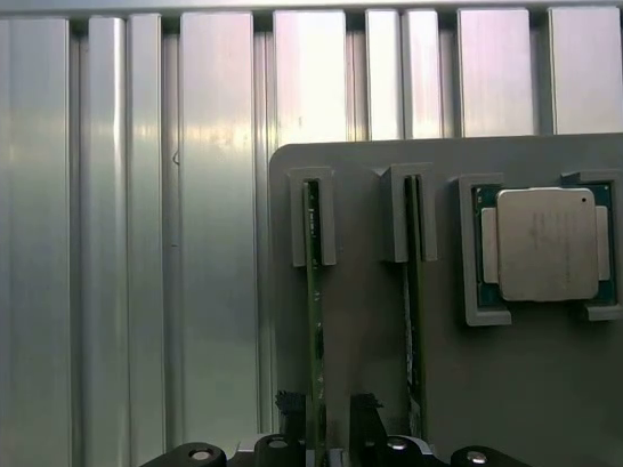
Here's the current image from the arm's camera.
How wide must the gripper open to fit around the square silver processor? No need to be exact. Write numbers in words. -> four centimetres
Checking: how far is the grey holder at (394, 177) from my camera right now? No need to be exact. Write numbers in words. -> seventeen centimetres
